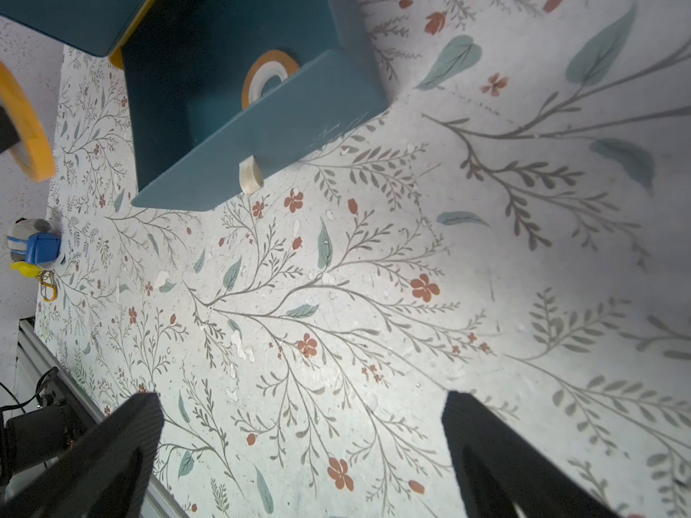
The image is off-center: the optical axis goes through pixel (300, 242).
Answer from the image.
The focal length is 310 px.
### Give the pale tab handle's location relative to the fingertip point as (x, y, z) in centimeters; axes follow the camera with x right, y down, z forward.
(-3.6, -9.2, 10.9)

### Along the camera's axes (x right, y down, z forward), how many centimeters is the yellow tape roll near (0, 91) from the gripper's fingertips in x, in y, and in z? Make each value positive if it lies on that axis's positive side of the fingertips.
(-15.0, -11.7, 5.7)

